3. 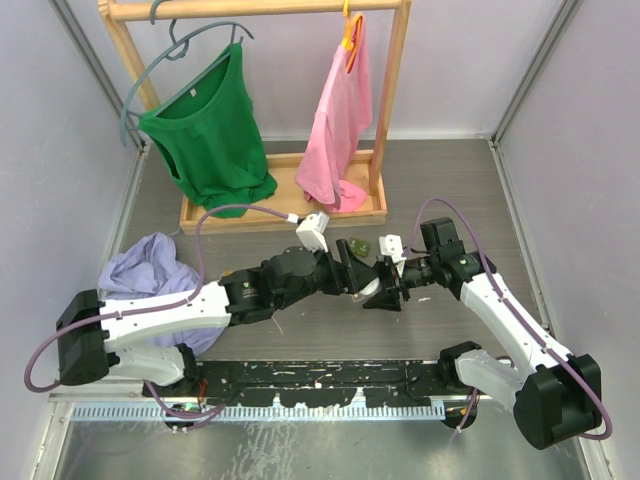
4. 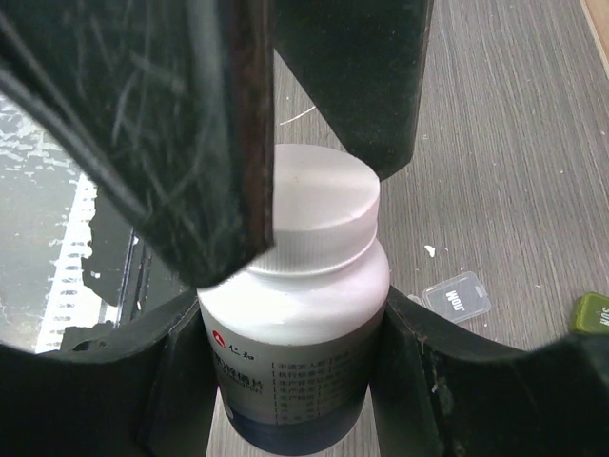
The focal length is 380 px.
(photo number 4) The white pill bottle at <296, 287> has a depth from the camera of 3.2 inches.
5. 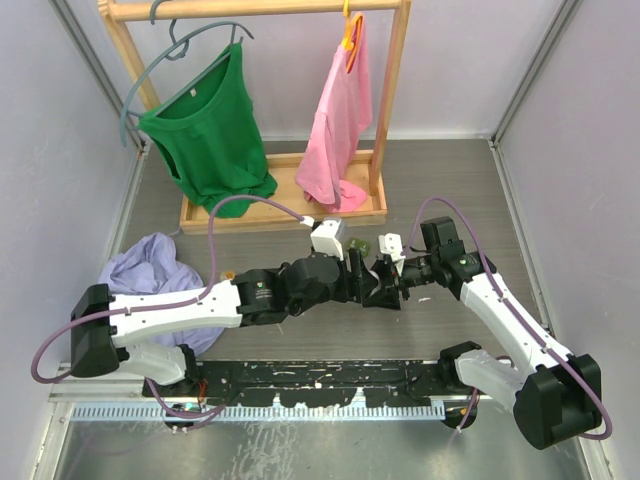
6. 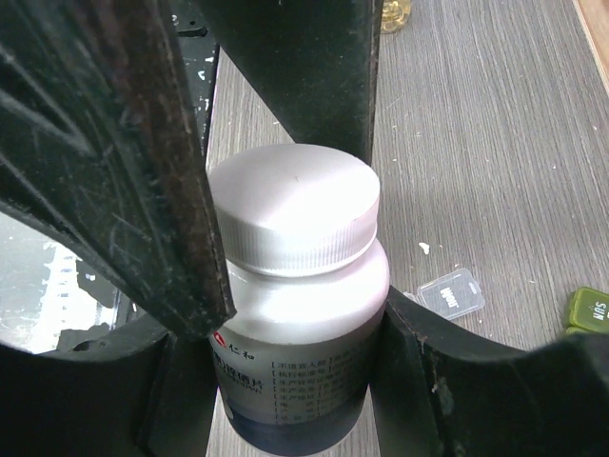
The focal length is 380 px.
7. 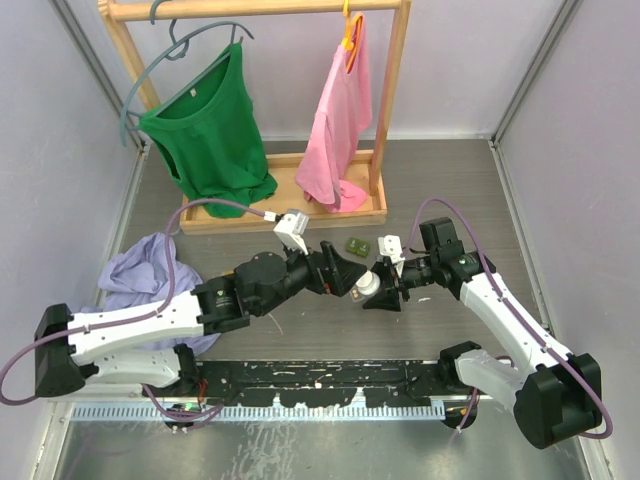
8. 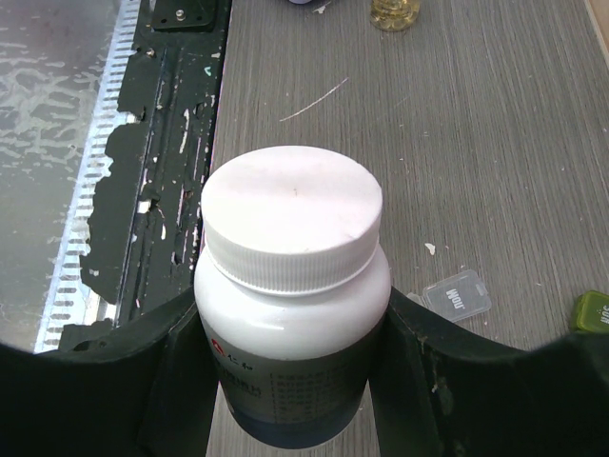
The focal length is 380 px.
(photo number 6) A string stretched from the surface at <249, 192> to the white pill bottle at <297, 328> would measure 1.3 inches.
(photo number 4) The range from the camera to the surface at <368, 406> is 10.5 inches.
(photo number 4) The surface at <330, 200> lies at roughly 3.2 inches from the camera.
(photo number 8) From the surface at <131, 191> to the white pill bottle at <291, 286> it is 12.3 inches.
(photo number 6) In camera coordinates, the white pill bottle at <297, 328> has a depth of 3.3 inches.
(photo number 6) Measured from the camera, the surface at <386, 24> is 14.5 inches away.
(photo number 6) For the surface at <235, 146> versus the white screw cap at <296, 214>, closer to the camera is the white screw cap at <296, 214>.
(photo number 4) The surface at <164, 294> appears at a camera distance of 12.2 inches.
